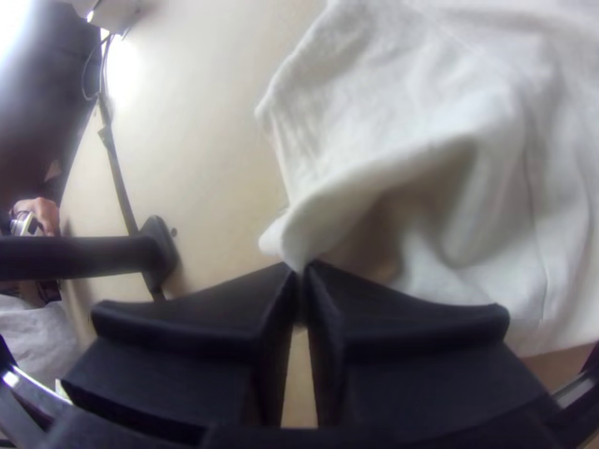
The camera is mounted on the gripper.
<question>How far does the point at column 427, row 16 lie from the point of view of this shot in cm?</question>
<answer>around 10 cm</answer>
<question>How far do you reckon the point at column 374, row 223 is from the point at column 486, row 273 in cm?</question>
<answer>around 5 cm</answer>
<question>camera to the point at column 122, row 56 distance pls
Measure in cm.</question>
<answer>around 26 cm</answer>
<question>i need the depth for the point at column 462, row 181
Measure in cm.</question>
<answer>around 9 cm</answer>
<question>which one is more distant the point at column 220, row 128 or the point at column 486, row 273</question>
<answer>the point at column 220, row 128</answer>
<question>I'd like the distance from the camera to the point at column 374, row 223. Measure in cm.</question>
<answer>around 11 cm</answer>
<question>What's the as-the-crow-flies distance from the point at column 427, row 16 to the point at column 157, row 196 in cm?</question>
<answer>around 21 cm</answer>
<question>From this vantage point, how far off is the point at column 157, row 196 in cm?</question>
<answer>around 20 cm</answer>
